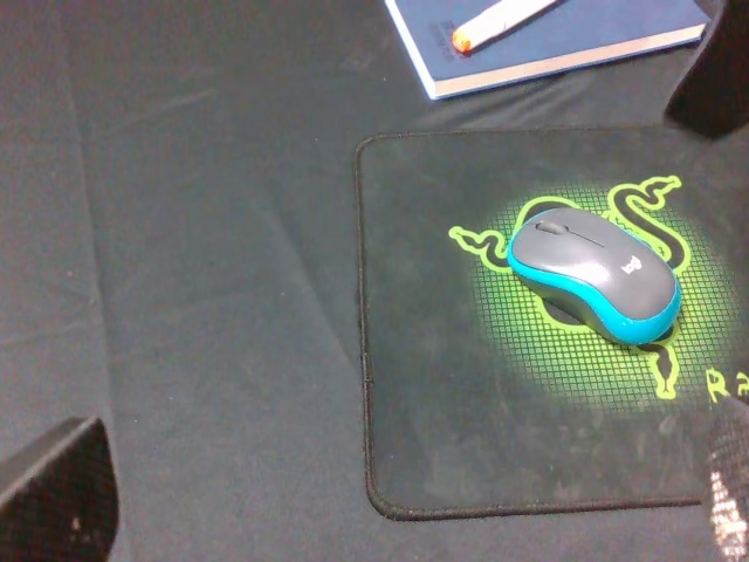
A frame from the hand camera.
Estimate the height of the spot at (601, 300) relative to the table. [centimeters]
It's 3.3cm up.
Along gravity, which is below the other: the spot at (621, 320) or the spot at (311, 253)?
The spot at (311, 253) is lower.
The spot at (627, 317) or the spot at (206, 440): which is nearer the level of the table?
It's the spot at (206, 440).
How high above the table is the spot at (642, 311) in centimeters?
It's 3.4cm up.
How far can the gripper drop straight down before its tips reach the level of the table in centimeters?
The tips are 22.3cm up.
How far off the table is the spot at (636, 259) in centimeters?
Its height is 4.4cm.
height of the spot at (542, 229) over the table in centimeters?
Its height is 3.0cm.
